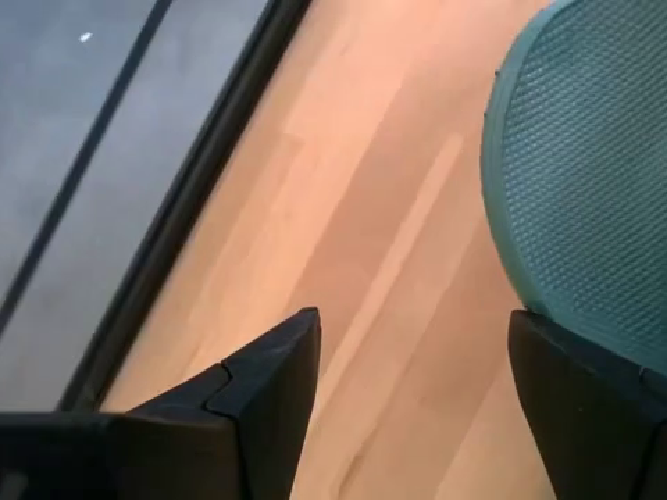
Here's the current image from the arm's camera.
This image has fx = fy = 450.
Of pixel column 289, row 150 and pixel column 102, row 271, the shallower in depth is pixel column 289, row 150.
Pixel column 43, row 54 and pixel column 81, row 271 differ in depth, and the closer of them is pixel column 81, row 271.
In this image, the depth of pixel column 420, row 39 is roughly 31 centimetres.
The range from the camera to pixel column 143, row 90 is 161 centimetres.
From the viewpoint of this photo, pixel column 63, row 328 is 157 centimetres away.
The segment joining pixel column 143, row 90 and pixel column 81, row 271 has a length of 65 centimetres.
